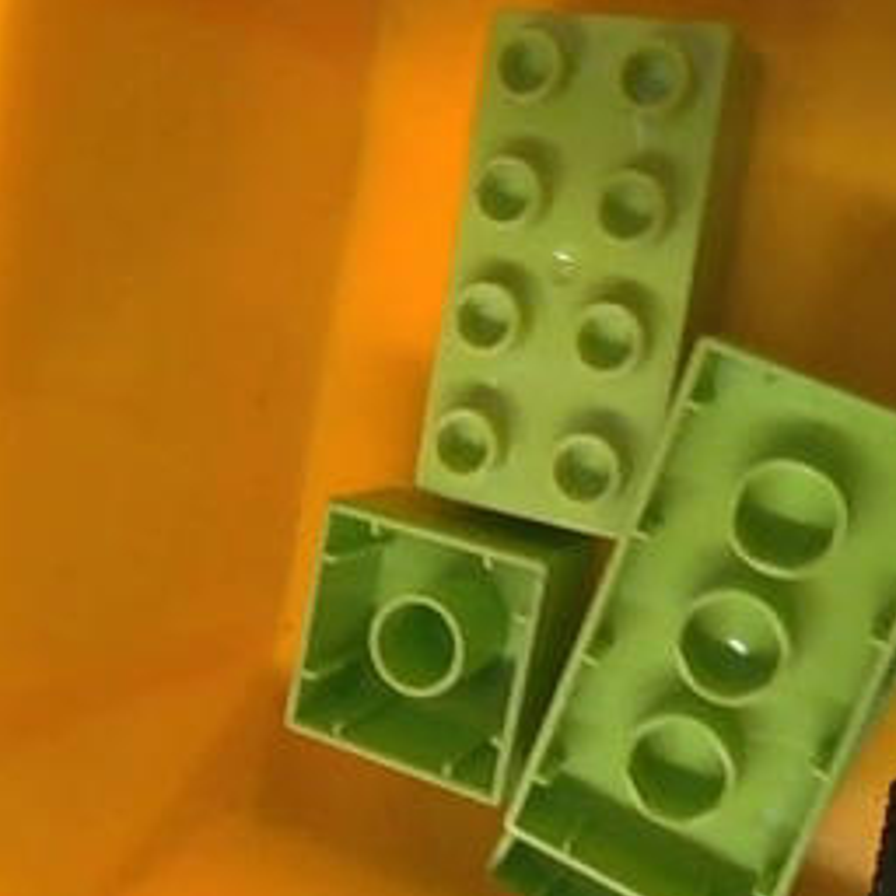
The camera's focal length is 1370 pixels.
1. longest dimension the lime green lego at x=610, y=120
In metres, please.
about 0.063 m
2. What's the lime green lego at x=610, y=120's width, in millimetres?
about 30 mm
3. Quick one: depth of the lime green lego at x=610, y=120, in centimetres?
about 16.9 cm
